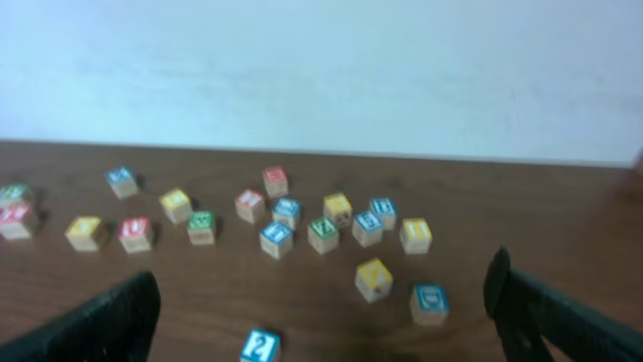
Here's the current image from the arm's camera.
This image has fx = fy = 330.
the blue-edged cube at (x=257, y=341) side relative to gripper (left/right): left
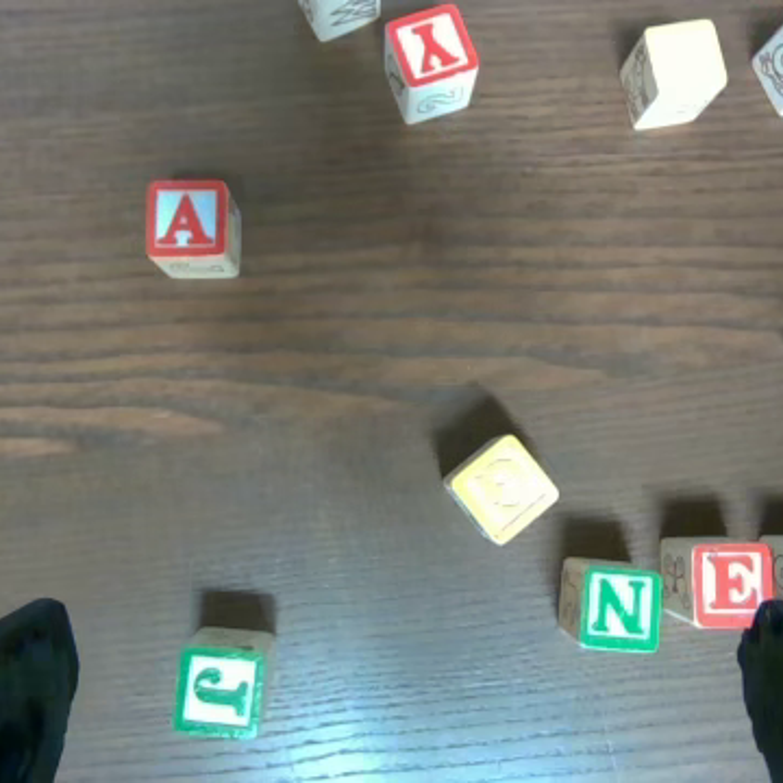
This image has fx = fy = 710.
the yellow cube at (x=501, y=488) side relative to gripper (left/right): right
